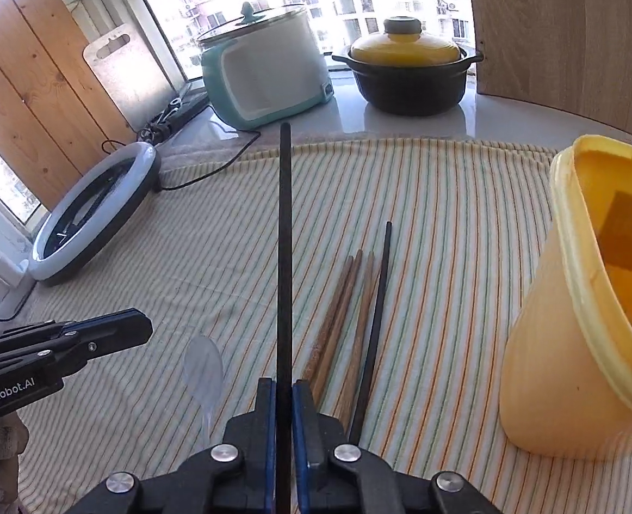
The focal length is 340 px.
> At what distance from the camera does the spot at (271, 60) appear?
around 37.7 cm
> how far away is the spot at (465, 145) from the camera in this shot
around 31.8 cm
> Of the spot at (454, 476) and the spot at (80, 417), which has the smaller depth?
the spot at (454, 476)
